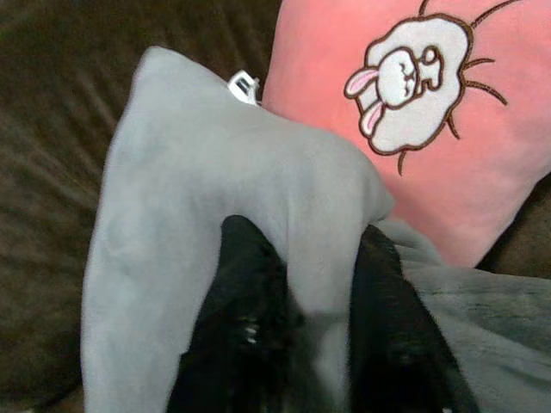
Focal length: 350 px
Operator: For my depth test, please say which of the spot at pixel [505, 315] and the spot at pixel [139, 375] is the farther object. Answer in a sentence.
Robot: The spot at pixel [139, 375] is more distant.
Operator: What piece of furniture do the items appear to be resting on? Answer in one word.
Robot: Couch
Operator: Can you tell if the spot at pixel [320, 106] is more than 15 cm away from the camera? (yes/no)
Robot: yes
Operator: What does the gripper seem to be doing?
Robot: It seems to be grasping a grey pillow.
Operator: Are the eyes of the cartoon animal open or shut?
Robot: The cartoon animal's eyes look shut.
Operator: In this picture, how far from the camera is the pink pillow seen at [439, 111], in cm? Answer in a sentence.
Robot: It's 20.9 cm away.
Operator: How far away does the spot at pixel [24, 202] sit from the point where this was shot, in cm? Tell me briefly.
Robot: About 40.7 cm.
